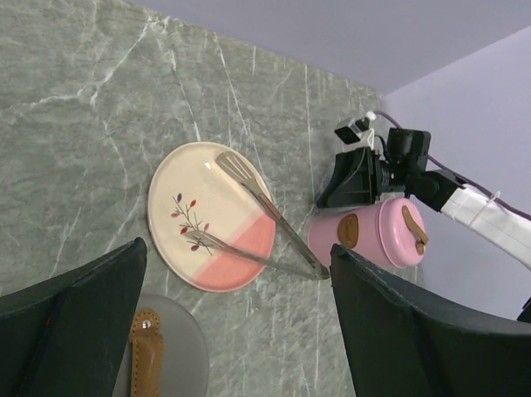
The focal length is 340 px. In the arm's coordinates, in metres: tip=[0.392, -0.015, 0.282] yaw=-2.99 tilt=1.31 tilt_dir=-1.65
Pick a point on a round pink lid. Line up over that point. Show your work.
Round pink lid: pixel (398, 239)
Going straight down, the gripper lands at: (75, 293)
Gap right in the image ≈ 0.378 m
Gap up in the image ≈ 0.091 m
Image right, in the arm's axes = (cos(yaw), sin(yaw)) = (cos(-2.99), sin(-2.99)) = (-0.989, -0.151)
Image up, in the arm's axes = (-sin(yaw), cos(yaw)) = (0.151, -0.989)
Move = gap right × image right + gap up × image up = 0.378 × (-0.989, -0.151) + 0.091 × (0.151, -0.989) = (-0.360, -0.147) m
New position = tip + move = (0.392, -0.015) + (-0.360, -0.147) = (0.032, -0.162) m
Distance to move = √((-0.360)² + (-0.147)²) = 0.389 m
Lined up before moving (within 0.02 m)? 0.389 ≥ 0.02, so no
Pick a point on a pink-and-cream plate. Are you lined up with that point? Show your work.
Pink-and-cream plate: pixel (193, 196)
Going straight down, the gripper lands at: (75, 293)
Gap right in the image ≈ 0.123 m
Gap up in the image ≈ 0.135 m
Image right, in the arm's axes = (cos(yaw), sin(yaw)) = (cos(-2.99), sin(-2.99)) = (-0.989, -0.151)
Image up, in the arm's axes = (-sin(yaw), cos(yaw)) = (0.151, -0.989)
Move = gap right × image right + gap up × image up = 0.123 × (-0.989, -0.151) + 0.135 × (0.151, -0.989) = (-0.101, -0.152) m
New position = tip + move = (0.392, -0.015) + (-0.101, -0.152) = (0.291, -0.167) m
Distance to move = √((-0.101)² + (-0.152)²) = 0.182 m
Lined up (within 0.02 m)? 0.182 ≥ 0.02, so no
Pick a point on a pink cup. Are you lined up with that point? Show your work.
Pink cup: pixel (380, 231)
Going straight down, the gripper lands at: (75, 293)
Gap right in the image ≈ 0.365 m
Gap up in the image ≈ 0.105 m
Image right, in the arm's axes = (cos(yaw), sin(yaw)) = (cos(-2.99), sin(-2.99)) = (-0.989, -0.151)
Image up, in the arm's axes = (-sin(yaw), cos(yaw)) = (0.151, -0.989)
Move = gap right × image right + gap up × image up = 0.365 × (-0.989, -0.151) + 0.105 × (0.151, -0.989) = (-0.345, -0.159) m
New position = tip + move = (0.392, -0.015) + (-0.345, -0.159) = (0.047, -0.174) m
Distance to move = √((-0.345)² + (-0.159)²) = 0.380 m
Lined up (within 0.02 m)? 0.380 ≥ 0.02, so no
